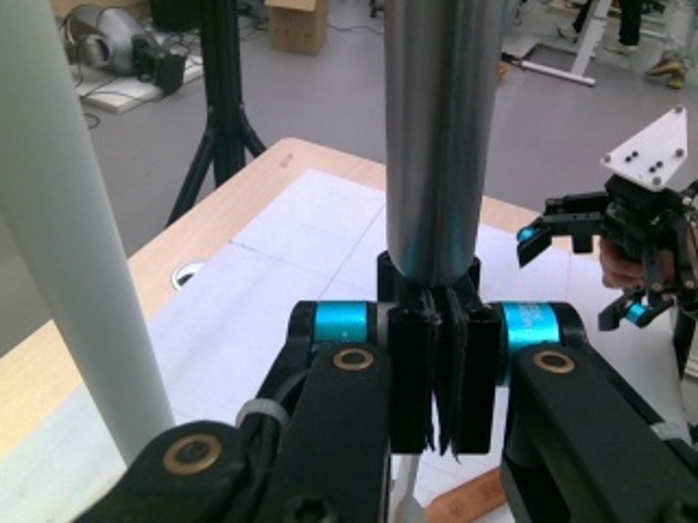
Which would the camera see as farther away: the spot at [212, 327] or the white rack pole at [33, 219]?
spot at [212, 327]
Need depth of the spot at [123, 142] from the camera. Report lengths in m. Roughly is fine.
1.88
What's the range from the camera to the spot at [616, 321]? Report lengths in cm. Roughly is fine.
35
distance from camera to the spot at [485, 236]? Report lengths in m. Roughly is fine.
0.61
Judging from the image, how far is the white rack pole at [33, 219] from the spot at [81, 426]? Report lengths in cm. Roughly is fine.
35
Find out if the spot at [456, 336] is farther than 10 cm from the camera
no
